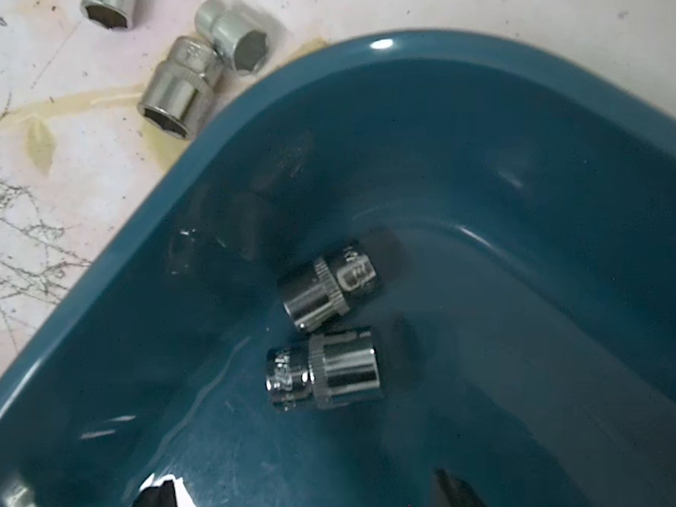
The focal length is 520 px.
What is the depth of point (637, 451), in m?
0.123
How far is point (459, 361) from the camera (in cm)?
13.8
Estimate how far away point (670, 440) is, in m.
0.122
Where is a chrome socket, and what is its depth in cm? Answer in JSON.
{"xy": [327, 372], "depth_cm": 13.1}
